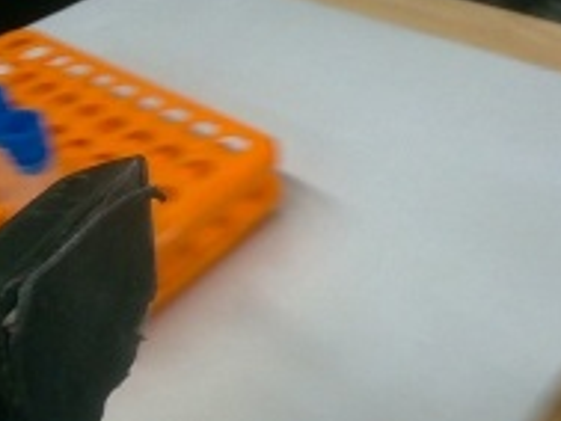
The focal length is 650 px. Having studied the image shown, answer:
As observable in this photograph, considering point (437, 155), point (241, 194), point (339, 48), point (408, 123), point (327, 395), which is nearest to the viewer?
point (327, 395)

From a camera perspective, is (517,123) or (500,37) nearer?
(517,123)

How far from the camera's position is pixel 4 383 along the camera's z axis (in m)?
0.07

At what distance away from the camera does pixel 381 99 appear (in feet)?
1.33

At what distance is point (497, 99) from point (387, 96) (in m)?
0.07

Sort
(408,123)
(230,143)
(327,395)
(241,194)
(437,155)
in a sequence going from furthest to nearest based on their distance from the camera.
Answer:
1. (408,123)
2. (437,155)
3. (230,143)
4. (241,194)
5. (327,395)

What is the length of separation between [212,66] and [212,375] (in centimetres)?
25.8

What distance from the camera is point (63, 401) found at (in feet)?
0.24

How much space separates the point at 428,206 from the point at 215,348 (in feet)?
0.42

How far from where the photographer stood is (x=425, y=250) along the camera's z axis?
1.010 feet

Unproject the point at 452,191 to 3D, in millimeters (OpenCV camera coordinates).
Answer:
(91, -10, 334)

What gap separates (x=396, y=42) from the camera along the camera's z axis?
17.87 inches

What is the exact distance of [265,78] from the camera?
44.7 cm

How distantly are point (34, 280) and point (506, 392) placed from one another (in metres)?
0.22

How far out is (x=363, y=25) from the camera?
48.1cm

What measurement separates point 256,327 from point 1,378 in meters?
0.23

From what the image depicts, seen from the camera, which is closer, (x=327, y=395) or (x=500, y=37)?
(x=327, y=395)

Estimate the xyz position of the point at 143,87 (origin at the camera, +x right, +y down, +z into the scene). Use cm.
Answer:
(-7.4, -6.9, 36.5)

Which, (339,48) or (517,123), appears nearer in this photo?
(517,123)

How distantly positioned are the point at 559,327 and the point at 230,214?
0.16 meters

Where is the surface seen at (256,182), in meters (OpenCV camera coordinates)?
(-0.010, -0.014, 0.307)

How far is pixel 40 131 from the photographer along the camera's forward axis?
0.23m

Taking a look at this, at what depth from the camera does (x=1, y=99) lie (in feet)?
0.76
